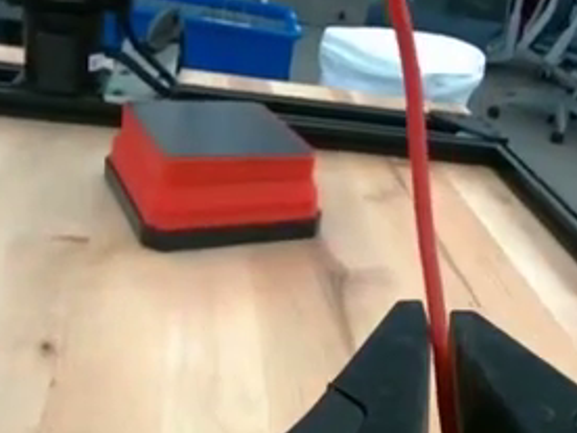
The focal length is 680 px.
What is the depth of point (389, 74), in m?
1.56
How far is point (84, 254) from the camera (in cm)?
36.0
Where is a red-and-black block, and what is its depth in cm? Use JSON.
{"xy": [212, 166], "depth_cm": 37.8}
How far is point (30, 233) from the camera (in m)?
0.37
